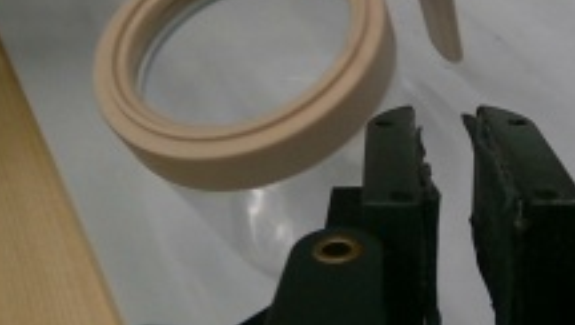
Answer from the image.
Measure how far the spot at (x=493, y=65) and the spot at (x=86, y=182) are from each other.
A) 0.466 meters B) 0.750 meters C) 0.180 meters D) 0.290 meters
C

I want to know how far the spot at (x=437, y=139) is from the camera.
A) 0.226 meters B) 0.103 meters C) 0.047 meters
A

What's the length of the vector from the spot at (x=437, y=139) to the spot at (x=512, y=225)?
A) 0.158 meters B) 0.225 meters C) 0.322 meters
A

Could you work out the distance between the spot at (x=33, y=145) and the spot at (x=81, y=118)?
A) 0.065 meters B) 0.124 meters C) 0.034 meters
C

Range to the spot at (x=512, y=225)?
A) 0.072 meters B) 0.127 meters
A

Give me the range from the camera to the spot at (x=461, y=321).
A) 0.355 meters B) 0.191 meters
B

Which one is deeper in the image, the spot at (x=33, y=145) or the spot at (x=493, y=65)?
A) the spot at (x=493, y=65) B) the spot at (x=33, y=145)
B

